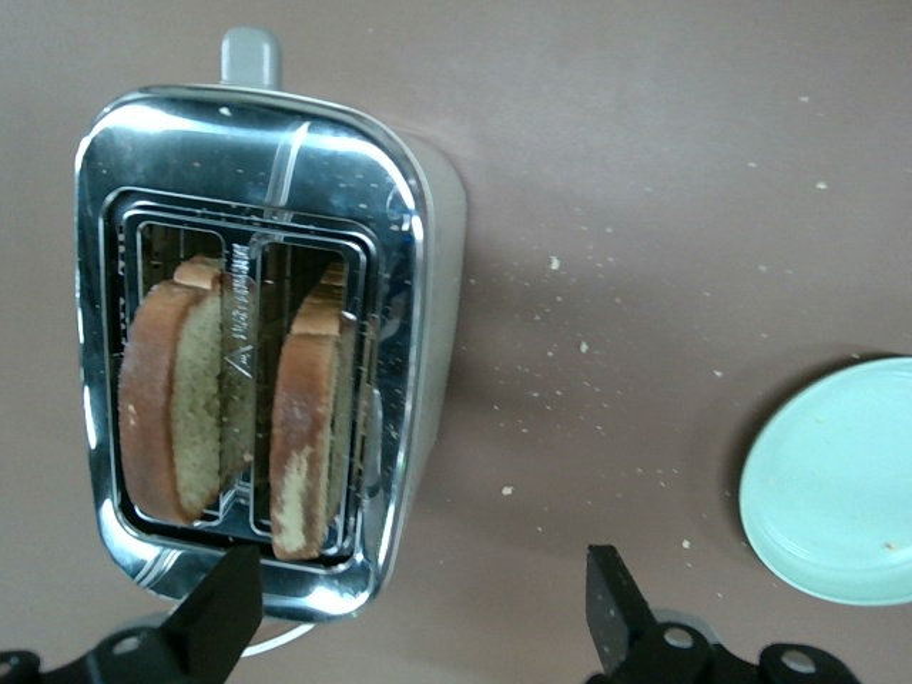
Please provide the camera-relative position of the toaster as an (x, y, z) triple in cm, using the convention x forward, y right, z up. (21.1, -8.2, 6.7)
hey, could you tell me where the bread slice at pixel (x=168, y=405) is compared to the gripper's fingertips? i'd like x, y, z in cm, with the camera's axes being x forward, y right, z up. (3.3, -9.4, 4.2)
